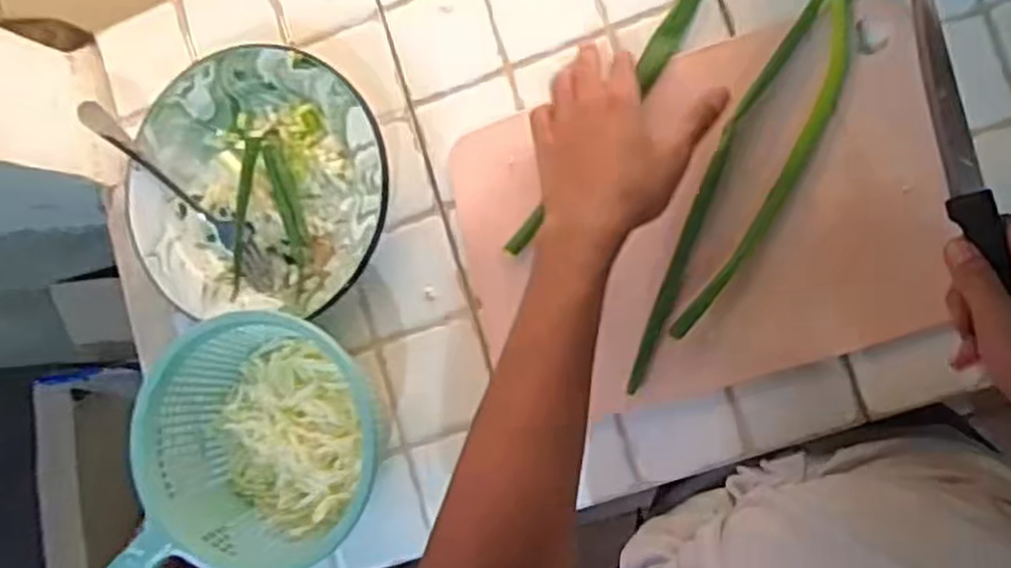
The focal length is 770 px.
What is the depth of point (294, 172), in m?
0.585
